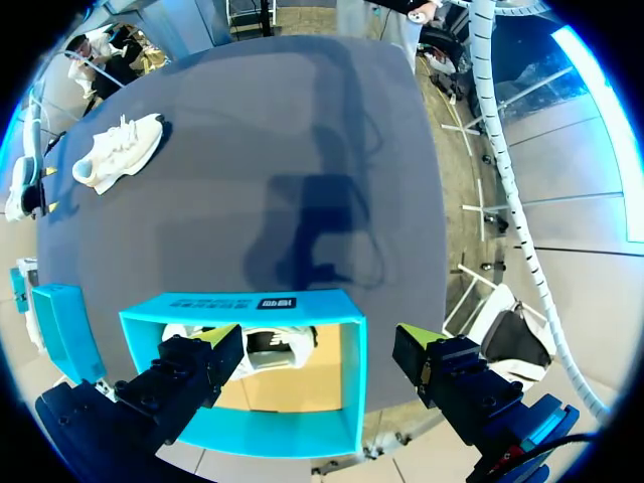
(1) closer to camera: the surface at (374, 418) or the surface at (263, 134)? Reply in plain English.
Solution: Between the surface at (374, 418) and the surface at (263, 134), the one more in the foreground is the surface at (263, 134).
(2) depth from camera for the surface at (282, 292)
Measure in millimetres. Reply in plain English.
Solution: The distance from the camera to the surface at (282, 292) is 368mm.
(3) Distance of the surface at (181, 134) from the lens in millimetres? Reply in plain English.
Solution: The surface at (181, 134) sits 340mm from the camera.
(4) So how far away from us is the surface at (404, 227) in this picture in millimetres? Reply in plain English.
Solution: By my estimate, the surface at (404, 227) is 386mm from the camera.
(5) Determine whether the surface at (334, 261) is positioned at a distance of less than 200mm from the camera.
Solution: no
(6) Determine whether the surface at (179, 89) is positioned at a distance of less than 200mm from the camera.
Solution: no
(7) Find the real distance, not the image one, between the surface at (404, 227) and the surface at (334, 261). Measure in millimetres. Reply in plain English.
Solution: The surface at (404, 227) and the surface at (334, 261) sit about 149mm from each other.
